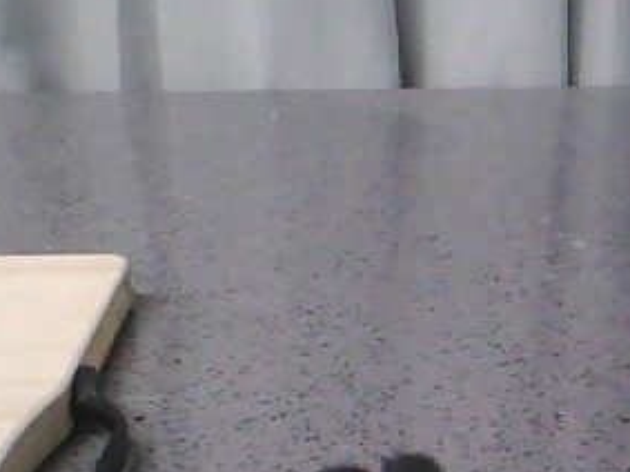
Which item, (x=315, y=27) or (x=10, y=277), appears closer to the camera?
(x=10, y=277)

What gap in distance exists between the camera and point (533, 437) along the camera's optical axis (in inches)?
12.37

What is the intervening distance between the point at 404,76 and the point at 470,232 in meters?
0.276

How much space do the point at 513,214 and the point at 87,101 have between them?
320mm

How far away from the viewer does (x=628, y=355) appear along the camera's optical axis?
0.358 m

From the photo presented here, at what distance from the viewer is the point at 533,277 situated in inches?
16.52

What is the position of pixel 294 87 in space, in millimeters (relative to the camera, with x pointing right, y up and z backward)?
(-13, 97, -716)

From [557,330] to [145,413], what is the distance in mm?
143

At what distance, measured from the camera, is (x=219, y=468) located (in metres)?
0.306

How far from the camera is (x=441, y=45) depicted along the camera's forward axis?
710 mm

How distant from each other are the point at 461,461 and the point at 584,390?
0.057 metres

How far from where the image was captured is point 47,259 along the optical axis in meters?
0.406

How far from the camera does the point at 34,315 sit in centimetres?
36.4

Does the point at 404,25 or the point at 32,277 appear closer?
the point at 32,277

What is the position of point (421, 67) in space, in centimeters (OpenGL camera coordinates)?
(7.1, 11.1, -71.8)

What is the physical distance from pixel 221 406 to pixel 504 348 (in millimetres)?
98

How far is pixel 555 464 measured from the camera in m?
0.300

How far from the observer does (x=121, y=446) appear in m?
0.299

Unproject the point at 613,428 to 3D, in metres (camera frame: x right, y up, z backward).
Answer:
(0.088, -0.057, -0.316)

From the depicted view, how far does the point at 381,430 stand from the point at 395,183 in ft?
0.747
